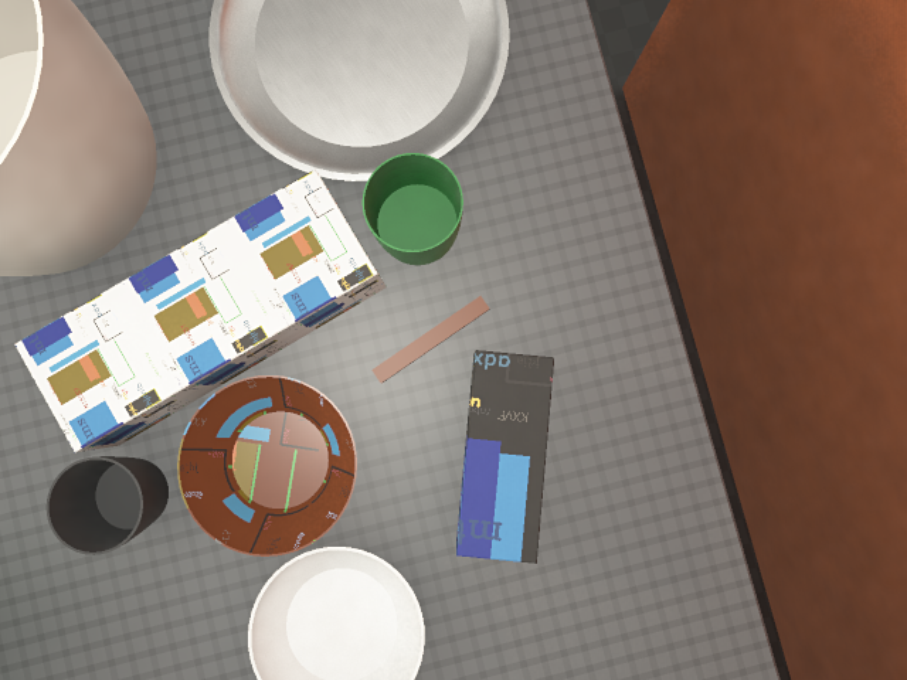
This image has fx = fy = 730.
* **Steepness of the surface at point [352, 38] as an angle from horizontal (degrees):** 0°
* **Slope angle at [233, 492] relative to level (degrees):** 53°
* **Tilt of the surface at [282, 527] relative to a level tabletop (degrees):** 55°
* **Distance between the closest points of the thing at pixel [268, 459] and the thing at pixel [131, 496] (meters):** 0.02 m
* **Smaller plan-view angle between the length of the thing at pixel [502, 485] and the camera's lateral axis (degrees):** 85°
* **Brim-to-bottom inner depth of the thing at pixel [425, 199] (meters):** 0.06 m
